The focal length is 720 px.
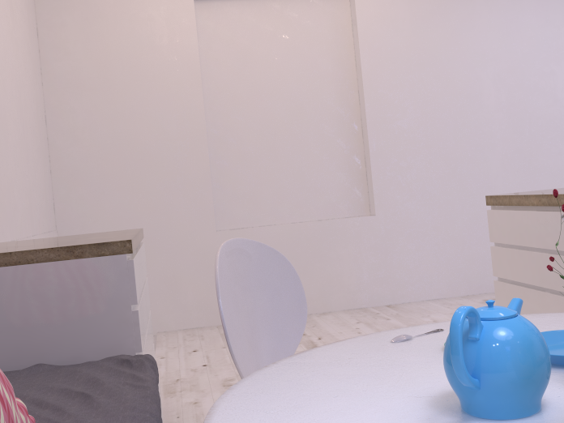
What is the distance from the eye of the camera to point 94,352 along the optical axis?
231 centimetres

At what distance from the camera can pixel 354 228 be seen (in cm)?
553

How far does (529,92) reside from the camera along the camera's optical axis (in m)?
5.74

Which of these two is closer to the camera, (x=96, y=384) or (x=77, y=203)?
(x=96, y=384)

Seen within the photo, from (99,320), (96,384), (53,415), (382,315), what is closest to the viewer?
(53,415)

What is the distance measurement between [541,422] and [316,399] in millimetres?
331

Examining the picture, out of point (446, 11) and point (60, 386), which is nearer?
point (60, 386)

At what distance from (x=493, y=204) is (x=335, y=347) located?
6.48 feet

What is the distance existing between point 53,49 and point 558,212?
12.6ft

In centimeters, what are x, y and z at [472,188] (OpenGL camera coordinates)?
(149, 18, -567)

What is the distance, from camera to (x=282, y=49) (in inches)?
219

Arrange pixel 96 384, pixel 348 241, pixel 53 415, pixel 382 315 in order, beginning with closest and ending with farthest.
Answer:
pixel 53 415 < pixel 96 384 < pixel 382 315 < pixel 348 241

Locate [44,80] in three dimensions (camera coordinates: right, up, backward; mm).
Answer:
(-1730, 951, -5155)

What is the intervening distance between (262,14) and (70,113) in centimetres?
164

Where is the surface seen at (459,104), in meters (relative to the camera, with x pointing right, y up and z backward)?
(1.39, 0.84, -5.65)

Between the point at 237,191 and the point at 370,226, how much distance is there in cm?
106

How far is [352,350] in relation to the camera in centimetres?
141

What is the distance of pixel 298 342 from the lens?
1.95 metres

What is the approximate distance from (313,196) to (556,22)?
7.88 feet

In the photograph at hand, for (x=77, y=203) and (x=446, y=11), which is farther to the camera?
(x=446, y=11)

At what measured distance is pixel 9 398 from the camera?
1336 mm

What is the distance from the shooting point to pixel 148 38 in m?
5.26

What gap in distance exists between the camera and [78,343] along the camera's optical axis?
2.30 meters
